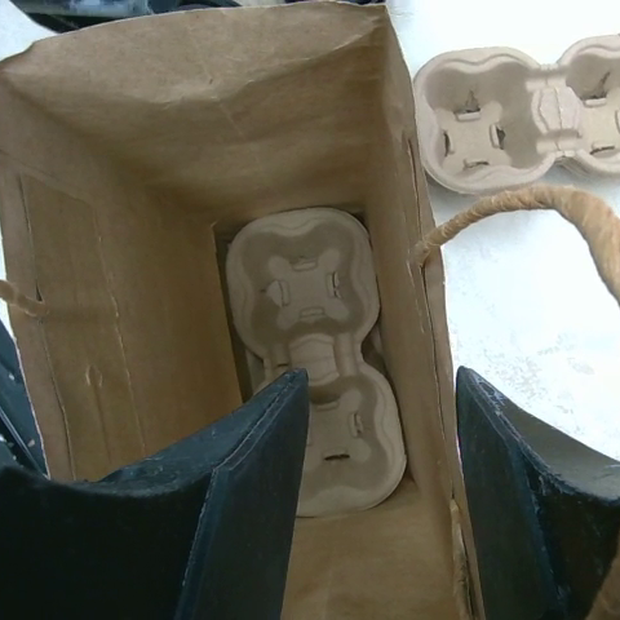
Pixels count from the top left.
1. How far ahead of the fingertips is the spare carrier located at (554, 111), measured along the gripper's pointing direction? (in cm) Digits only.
27.1
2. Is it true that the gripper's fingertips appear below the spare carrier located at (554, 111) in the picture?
yes
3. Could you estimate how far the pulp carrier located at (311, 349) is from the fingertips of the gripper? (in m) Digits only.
0.232
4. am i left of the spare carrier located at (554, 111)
yes
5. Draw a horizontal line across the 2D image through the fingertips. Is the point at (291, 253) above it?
yes
